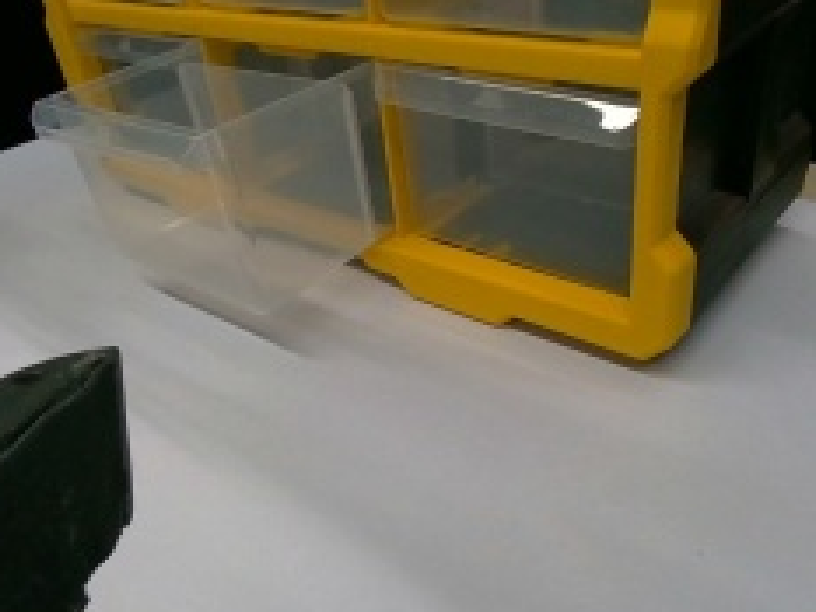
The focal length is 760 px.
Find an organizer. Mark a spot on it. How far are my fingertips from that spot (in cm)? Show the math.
Where the fingertips would meet: pixel (482, 358), depth ≈ 11.2 cm
Organizer: pixel (544, 43), depth ≈ 25.7 cm
Ahead = object depth − fingertip depth = 25.7 − 11.2 = 14.5 cm
Right of the fingertips ≈ 3.2 cm
Down from the fingertips ≈ -9.8 cm
Distance = √(ahead² + right² + down²) = √(14.5² + 3.2² + (-9.8)²) = 17.8 cm
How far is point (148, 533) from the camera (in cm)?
25.3
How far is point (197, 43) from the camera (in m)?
0.38
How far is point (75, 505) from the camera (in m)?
0.08
